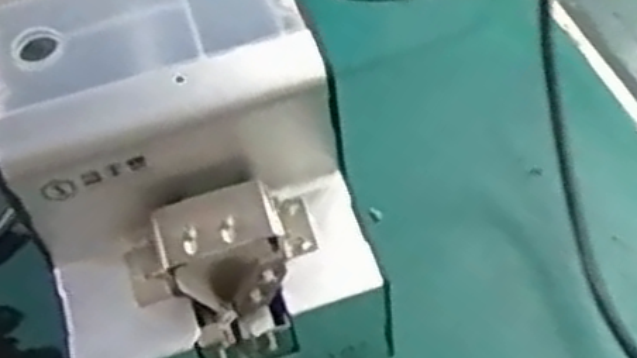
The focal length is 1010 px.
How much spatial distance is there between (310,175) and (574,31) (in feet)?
0.726

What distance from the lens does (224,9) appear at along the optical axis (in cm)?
38.7

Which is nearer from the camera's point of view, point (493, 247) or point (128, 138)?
point (128, 138)

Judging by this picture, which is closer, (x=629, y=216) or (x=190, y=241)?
(x=190, y=241)

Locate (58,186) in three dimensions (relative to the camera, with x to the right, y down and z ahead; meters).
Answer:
(-0.095, 0.003, 0.372)

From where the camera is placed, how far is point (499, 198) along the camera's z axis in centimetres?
50.6

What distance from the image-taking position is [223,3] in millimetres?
388

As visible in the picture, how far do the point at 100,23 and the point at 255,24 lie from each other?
0.061 meters

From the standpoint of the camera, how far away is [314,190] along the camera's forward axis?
41.5 centimetres

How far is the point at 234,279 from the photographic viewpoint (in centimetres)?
38.8

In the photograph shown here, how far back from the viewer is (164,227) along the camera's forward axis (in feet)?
1.257

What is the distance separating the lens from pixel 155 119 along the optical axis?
1.218 ft

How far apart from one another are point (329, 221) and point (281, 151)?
0.034m

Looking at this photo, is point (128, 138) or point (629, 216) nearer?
point (128, 138)

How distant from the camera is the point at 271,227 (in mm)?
380

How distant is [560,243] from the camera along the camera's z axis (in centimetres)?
49.8

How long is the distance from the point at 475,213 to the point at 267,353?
149 millimetres

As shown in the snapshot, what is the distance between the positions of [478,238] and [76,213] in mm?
206

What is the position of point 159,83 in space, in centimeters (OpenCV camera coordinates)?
(-5.8, -3.5, 37.2)

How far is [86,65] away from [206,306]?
0.102 m

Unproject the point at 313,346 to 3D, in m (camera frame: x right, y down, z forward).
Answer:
(-0.002, 0.068, 0.414)
